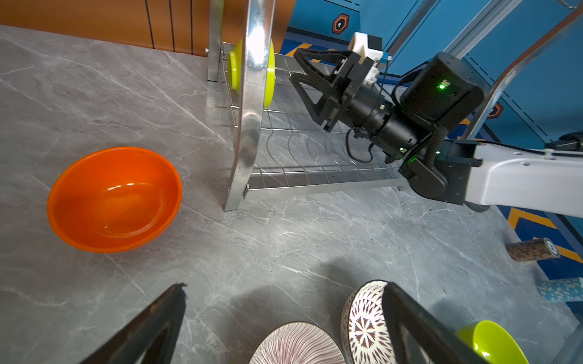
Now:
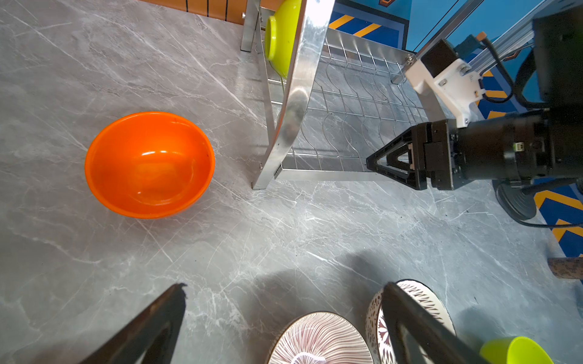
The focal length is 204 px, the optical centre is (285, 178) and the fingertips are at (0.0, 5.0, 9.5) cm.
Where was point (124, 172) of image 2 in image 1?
[89, 208]
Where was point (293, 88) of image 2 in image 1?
[244, 113]
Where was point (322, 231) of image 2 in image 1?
[296, 244]
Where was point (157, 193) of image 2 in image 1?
[125, 225]
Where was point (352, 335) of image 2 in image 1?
[325, 341]
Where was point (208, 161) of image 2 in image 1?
[175, 189]
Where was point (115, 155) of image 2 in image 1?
[79, 193]
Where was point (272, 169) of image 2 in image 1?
[239, 190]
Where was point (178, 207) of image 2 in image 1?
[147, 236]
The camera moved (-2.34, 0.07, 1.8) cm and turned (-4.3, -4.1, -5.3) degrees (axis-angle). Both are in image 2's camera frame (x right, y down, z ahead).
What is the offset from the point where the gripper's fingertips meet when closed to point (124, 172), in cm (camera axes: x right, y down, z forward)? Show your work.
In image 1: (89, 208)
Lens distortion: small
Without the rotation = (89, 208) rotated by (4.3, 4.1, 5.3) degrees = (115, 175)
Parallax in x = 115 - 124 = -9 px, too small to triangulate
Depth by eye ~ 21.3 cm
Right of the camera = (x - centre x) * depth / focal length = (124 - 285) * 21.3 / 204 = -16.8 cm
Down from the camera = (y - centre y) * depth / focal length = (172 - 178) * 21.3 / 204 = -0.6 cm
Offset = (right, down, depth) - fingertips = (-16.8, -0.6, 21.3) - (0.0, 5.0, 9.5) = (-16.8, -5.6, 11.8) cm
Between the fingers? no
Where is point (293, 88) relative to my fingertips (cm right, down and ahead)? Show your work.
In image 1: (244, 113)
Lens distortion: small
Without the rotation = (244, 113) rotated by (4.3, 4.1, 5.3) degrees = (265, 94)
Parallax in x = 265 - 293 = -28 px
Pixels from centre = 265 - 285 = -20 px
Depth = (focal length * move right - pixels from centre * move ahead) / parallax = (204 * (-2.34) - (-20) * 1.8) / (-28) = (-477.36 - (-36)) / (-28) = -441.36 / (-28) = 15.8 cm
Right of the camera ~ 0.6 cm
Down from the camera ~ -6.5 cm
Offset = (right, down, depth) - fingertips = (0.6, -6.5, 15.8) - (0.0, 5.0, 9.5) = (0.6, -11.5, 6.3) cm
Between the fingers? no
